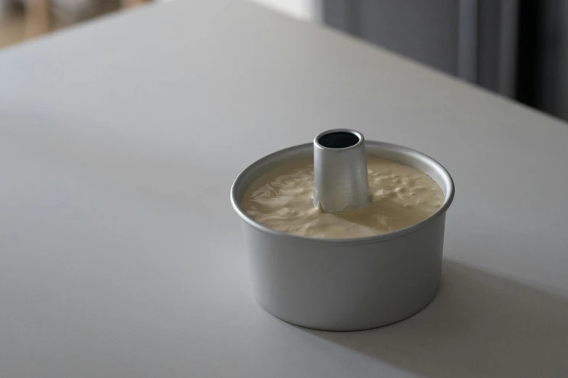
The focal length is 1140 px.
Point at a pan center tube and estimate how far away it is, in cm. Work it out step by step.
Pixel: (339, 171)
Edges: (339, 129), (340, 211)
Apparent size = sqrt((340 - 339)^2 + (211 - 129)^2) = 82 px
True size: about 6.4 cm
Depth = focal length * true size / apparent size = 1140 * 6.4 / 82 = 89.0 cm
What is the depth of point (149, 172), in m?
1.126
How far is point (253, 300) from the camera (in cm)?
92.1
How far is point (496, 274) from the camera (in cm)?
92.4
